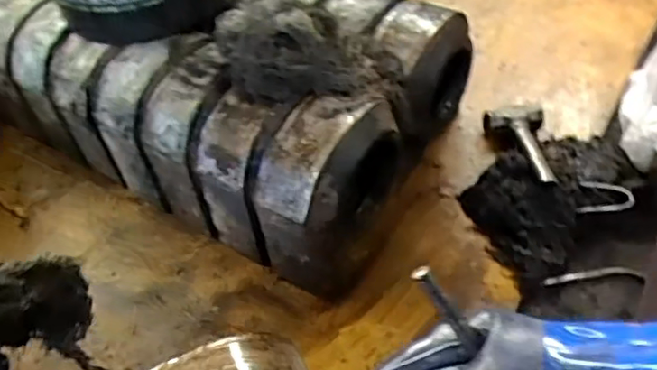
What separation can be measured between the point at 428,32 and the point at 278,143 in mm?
296

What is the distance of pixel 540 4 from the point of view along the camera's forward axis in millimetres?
1324

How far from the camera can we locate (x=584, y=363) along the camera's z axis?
1.107 feet

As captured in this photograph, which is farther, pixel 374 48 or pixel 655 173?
pixel 655 173

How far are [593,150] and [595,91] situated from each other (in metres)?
0.18

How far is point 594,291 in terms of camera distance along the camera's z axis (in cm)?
83.3

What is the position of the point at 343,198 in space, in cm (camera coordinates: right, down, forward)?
(1.9, 1.7, 74.3)

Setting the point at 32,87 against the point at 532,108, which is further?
the point at 532,108

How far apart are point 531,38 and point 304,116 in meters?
0.68

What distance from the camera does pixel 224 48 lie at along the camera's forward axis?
0.79 metres

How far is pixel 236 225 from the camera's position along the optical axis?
2.767ft

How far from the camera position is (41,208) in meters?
1.00

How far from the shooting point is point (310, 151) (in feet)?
2.35

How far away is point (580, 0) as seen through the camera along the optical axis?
131.2cm

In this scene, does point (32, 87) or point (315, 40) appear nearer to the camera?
point (315, 40)

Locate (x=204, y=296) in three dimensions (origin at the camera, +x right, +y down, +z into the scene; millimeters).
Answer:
(-180, 162, 867)

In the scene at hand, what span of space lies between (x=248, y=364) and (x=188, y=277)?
1.289 ft

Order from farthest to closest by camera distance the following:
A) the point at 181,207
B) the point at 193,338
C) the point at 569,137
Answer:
the point at 569,137 > the point at 181,207 > the point at 193,338

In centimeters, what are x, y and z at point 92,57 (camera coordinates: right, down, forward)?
(-34.7, -18.8, 87.7)

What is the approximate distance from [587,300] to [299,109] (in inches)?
18.81

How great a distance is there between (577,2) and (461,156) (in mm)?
554

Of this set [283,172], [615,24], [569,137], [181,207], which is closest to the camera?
[283,172]

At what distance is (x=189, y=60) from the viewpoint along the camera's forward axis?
2.738ft
